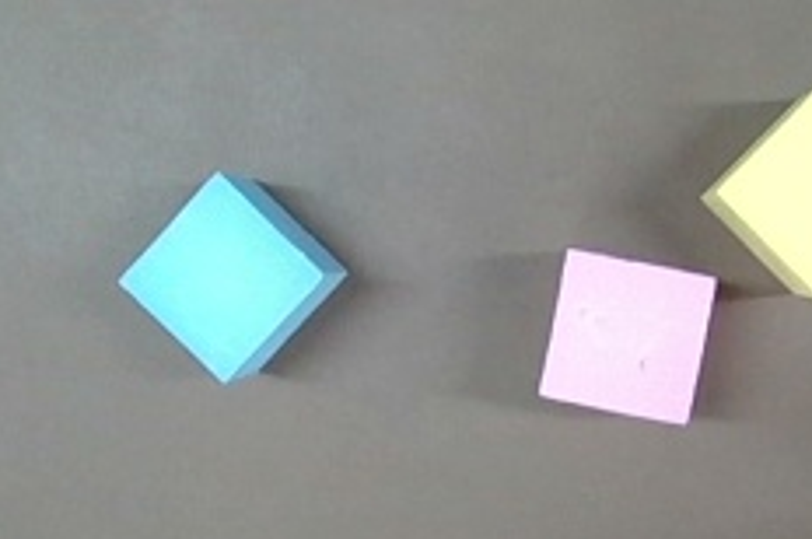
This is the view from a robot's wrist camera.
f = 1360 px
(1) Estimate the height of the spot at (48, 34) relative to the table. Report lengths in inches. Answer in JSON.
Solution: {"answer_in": 0.0}
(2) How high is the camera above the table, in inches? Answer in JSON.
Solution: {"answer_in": 23.6}
